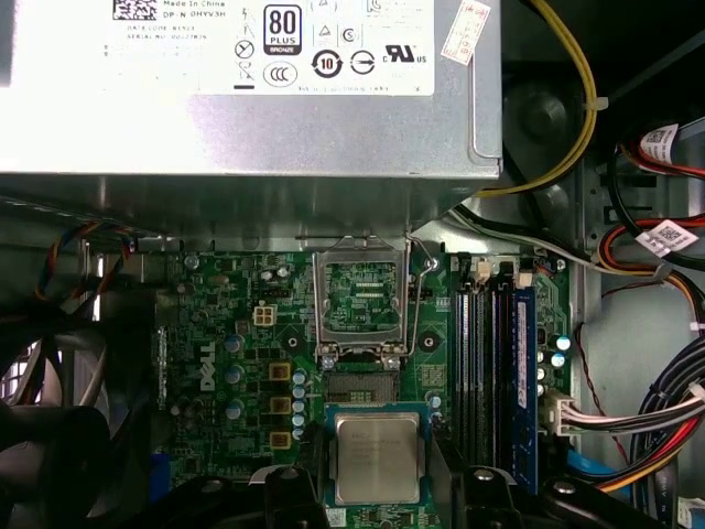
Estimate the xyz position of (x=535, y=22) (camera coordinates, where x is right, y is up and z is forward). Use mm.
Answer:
(86, 116, 202)

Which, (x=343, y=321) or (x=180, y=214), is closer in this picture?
(x=180, y=214)

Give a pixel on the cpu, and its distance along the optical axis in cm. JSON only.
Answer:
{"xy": [377, 456], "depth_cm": 15.2}

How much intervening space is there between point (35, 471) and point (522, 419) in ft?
0.67

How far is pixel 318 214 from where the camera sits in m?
0.16

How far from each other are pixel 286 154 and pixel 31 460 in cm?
11.5

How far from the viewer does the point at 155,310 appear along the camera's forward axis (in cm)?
21.0

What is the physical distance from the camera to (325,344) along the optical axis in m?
0.24

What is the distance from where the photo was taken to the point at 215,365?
0.785 ft

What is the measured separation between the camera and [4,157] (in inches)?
3.86

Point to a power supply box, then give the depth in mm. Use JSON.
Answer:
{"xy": [243, 89], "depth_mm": 100}

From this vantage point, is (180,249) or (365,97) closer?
(365,97)

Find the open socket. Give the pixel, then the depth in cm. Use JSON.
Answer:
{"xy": [358, 388], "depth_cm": 24.0}

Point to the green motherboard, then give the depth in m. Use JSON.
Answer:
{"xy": [232, 332], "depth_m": 0.240}

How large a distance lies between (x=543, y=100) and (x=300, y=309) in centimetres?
19.0

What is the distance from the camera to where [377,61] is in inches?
4.00

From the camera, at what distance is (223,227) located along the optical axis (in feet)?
0.66

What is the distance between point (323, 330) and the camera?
24.0 centimetres

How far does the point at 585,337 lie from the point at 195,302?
0.746 feet

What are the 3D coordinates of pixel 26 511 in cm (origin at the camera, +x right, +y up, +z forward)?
(-9.2, -6.8, 12.2)

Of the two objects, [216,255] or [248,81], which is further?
[216,255]
